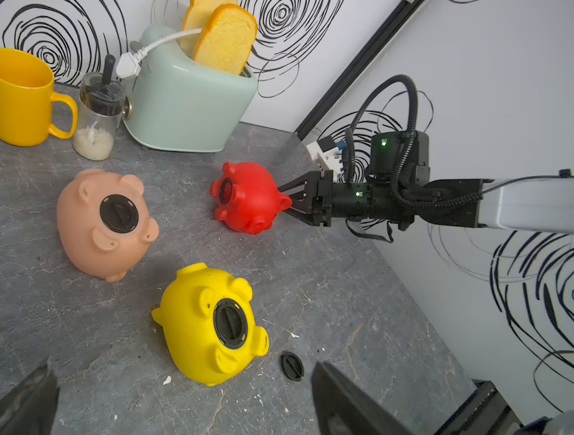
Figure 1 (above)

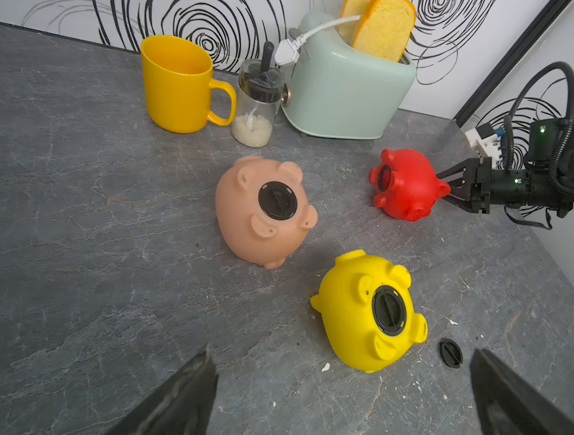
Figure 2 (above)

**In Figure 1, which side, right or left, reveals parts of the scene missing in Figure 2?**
right

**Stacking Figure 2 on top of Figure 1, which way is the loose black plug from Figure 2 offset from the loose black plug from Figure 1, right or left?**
right

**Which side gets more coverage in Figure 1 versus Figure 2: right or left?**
right

